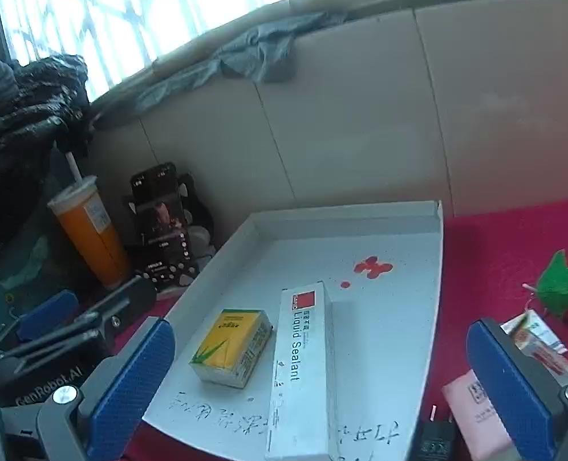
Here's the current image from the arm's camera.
Operator: Does the camera see the spot at pixel (x=507, y=337) from a shorter distance than the spot at pixel (x=491, y=213)? Yes or no?
Robot: Yes
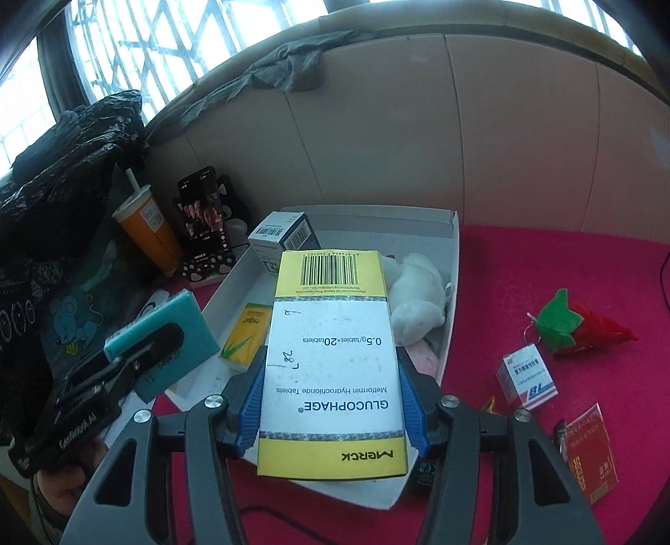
Operator: Does the camera see the spot at pixel (x=461, y=313) from a shorter distance than the spot at pixel (x=369, y=388)? Yes or no?
Robot: No
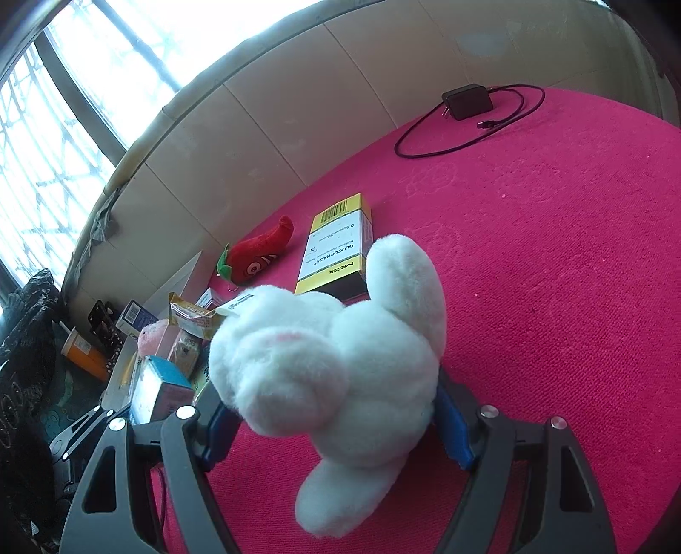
Operator: Does the camera see the spot at pixel (x=151, y=333) from a shorter distance than the spot at pixel (x=144, y=283)? Yes or no?
Robot: Yes
